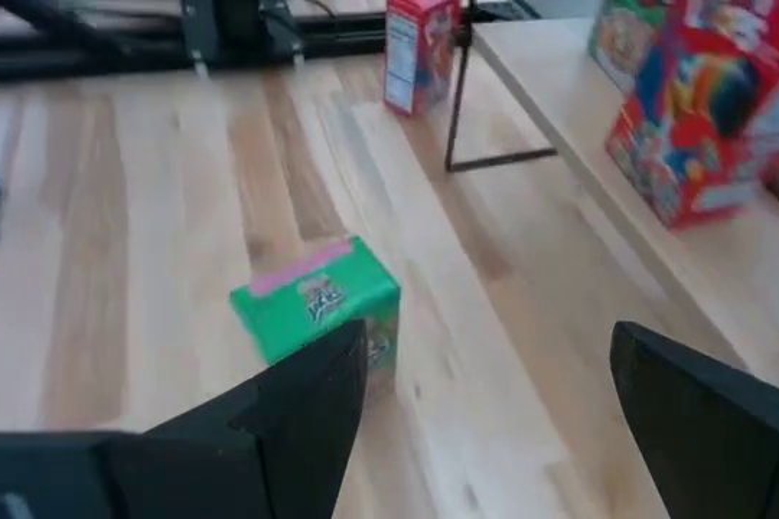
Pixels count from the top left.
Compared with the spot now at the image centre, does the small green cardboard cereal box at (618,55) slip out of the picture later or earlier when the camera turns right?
later

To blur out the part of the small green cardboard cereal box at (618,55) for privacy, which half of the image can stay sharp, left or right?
left

